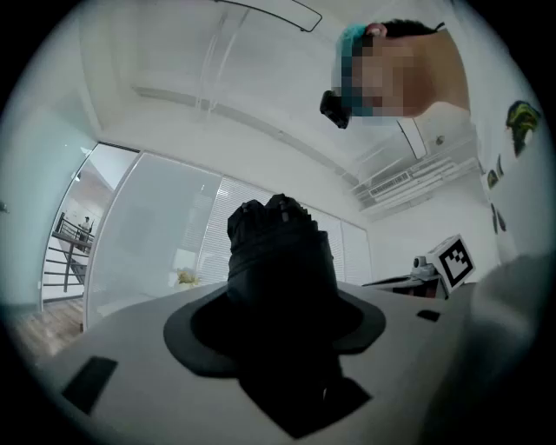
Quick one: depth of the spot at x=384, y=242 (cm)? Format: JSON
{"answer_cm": 256.7}
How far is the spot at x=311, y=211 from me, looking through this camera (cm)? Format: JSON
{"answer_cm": 204.8}
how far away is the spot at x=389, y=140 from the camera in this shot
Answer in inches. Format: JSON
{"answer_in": 70.5}
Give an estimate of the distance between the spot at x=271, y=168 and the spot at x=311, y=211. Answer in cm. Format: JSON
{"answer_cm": 92.7}
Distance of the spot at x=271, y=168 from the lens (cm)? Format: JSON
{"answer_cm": 193.7}
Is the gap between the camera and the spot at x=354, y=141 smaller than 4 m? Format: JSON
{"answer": true}
